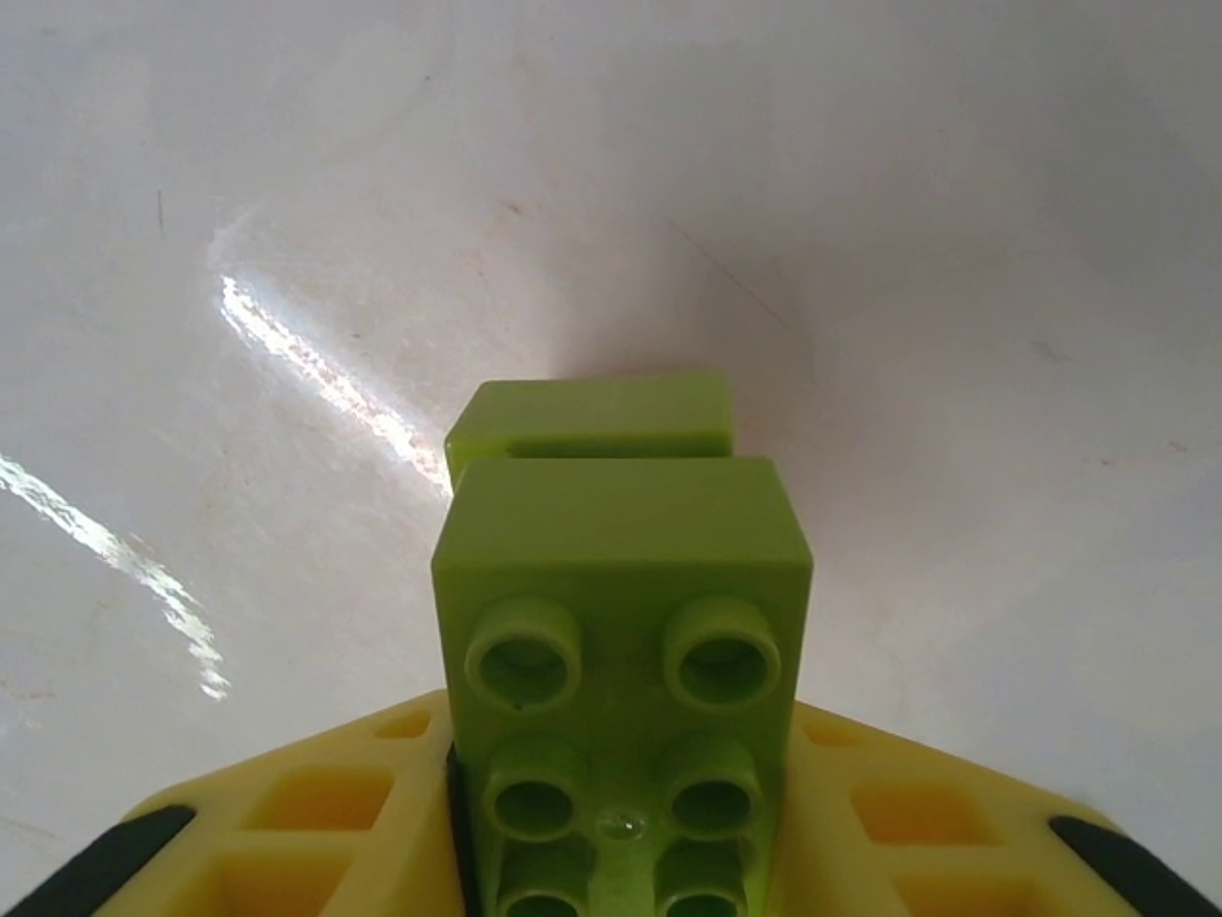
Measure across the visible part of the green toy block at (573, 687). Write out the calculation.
Physical span: about 3.2 cm
Opposite edges: (449, 687), (793, 687)
Apparent span = 793 - 449 = 344 px
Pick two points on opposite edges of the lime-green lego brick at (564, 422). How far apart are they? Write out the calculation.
Physical span: about 3.4 cm
Opposite edges: (449, 433), (731, 407)
Apparent span = sqrt((731 - 449)^2 + (433 - 407)^2) = 283 px
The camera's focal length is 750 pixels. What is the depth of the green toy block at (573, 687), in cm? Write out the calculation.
Depth = focal length * physical span / apparent span = 750 * 3.2 / 344 = 7.0 cm
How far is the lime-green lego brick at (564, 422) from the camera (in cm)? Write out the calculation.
Depth = focal length * physical span / apparent span = 750 * 3.4 / 283 = 9.0 cm
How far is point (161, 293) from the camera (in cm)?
14.0
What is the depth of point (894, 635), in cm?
15.7
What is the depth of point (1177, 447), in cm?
13.6
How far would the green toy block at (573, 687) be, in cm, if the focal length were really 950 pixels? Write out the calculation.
Depth = focal length * physical span / apparent span = 950 * 3.2 / 344 = 8.8 cm
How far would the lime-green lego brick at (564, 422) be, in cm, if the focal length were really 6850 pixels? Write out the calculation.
Depth = focal length * physical span / apparent span = 6850 * 3.4 / 283 = 82.3 cm
